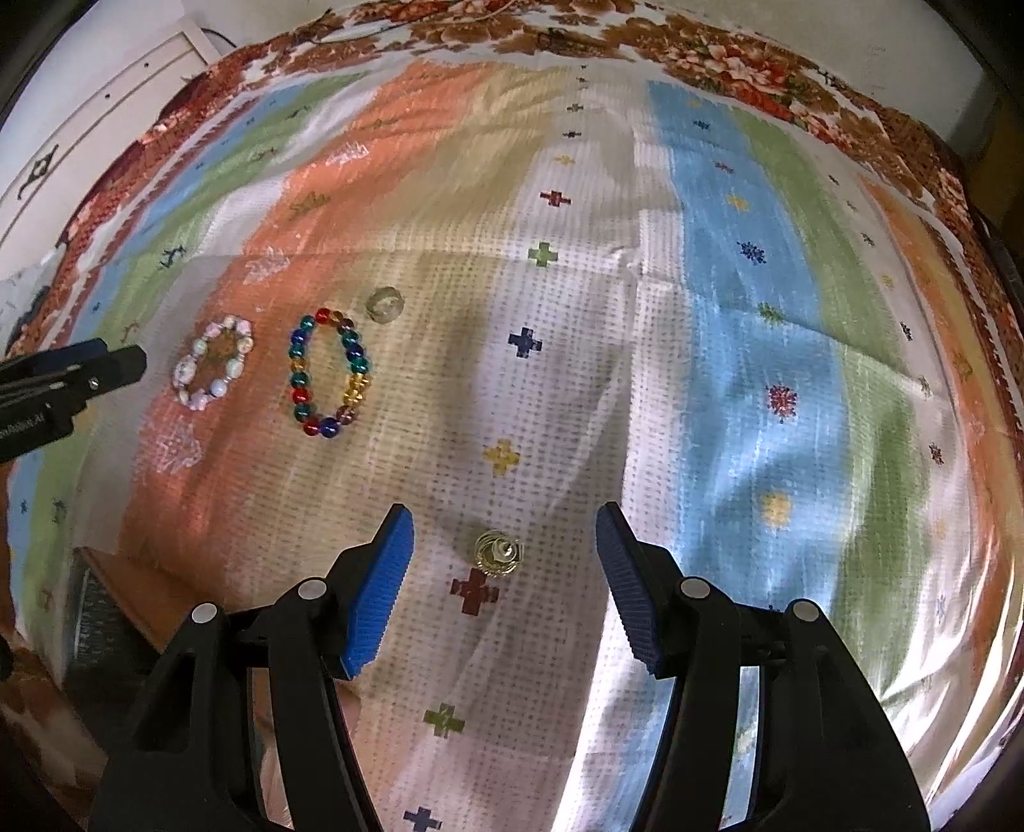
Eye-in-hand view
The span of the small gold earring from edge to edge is 2 cm.
